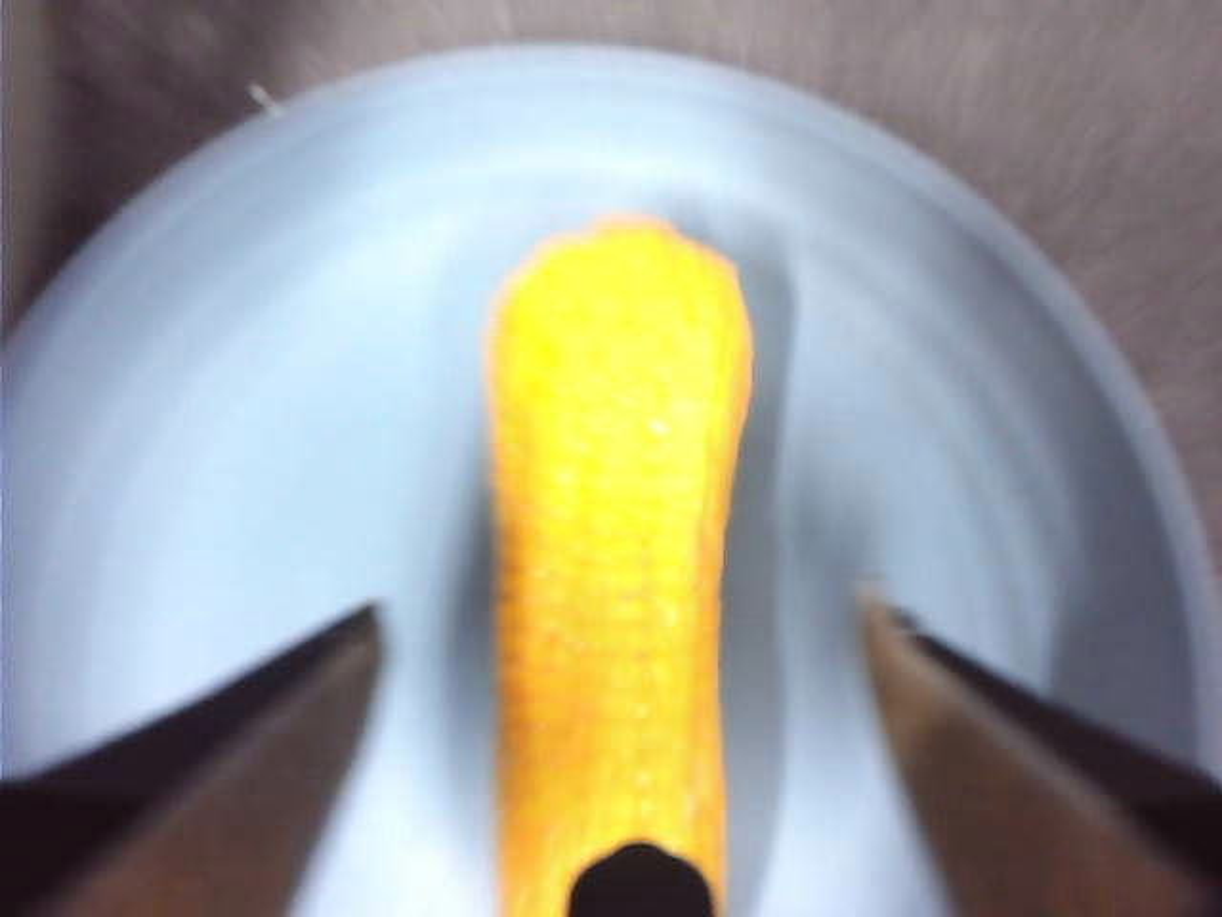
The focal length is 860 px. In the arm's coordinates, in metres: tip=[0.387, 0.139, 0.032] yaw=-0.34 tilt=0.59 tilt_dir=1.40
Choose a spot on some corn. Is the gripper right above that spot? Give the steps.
Corn: pixel (615, 633)
Going straight down, the gripper lands at: (625, 622)
Gap right in the picture ≈ 0.000 m
Gap up in the picture ≈ -0.001 m
Picture right, in the arm's axes = (cos(yaw), sin(yaw)) = (cos(-0.34), sin(-0.34)) = (0.943, -0.333)
Picture up, in the arm's axes = (-sin(yaw), cos(yaw)) = (0.333, 0.943)
Move = gap right × picture right + gap up × picture up = 0.000 × (0.943, -0.333) + (-0.001) × (0.333, 0.943) = (0.000, -0.001) m
Goal = tip + move = (0.387, 0.139) + (0.000, -0.001) = (0.387, 0.138) m
Length of the move = √(0.000² + (-0.001)²) = 0.001 m
Lined up (within 0.02 m)? 0.001 < 0.02, so yes
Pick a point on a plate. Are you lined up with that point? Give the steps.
Plate: pixel (231, 440)
Going straight down, the gripper lands at: (625, 622)
Gap right in the picture ≈ -0.074 m
Gap up in the picture ≈ 0.033 m
Picture right, in the arm's axes = (cos(yaw), sin(yaw)) = (cos(-0.34), sin(-0.34)) = (0.943, -0.333)
Picture up, in the arm's axes = (-sin(yaw), cos(yaw)) = (0.333, 0.943)
Move = gap right × picture right + gap up × picture up = -0.074 × (0.943, -0.333) + 0.033 × (0.333, 0.943) = (-0.059, 0.056) m
Goal = tip + move = (0.387, 0.139) + (-0.059, 0.056) = (0.328, 0.195) m
Length of the move = √((-0.059)² + 0.056²) = 0.081 m
Lined up (within 0.02 m)? 0.081 ≥ 0.02, so no
